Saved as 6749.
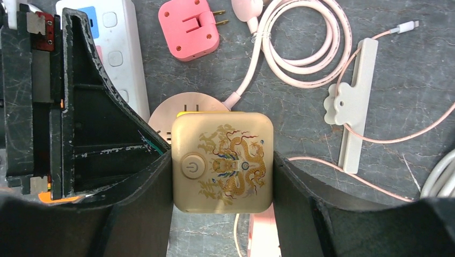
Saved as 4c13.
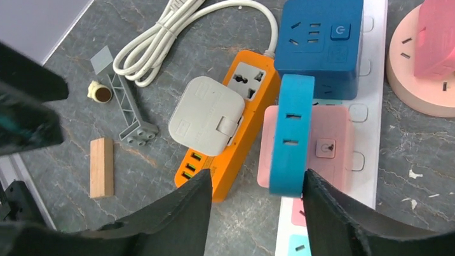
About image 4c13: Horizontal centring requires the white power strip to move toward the left.
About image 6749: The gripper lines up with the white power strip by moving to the left.
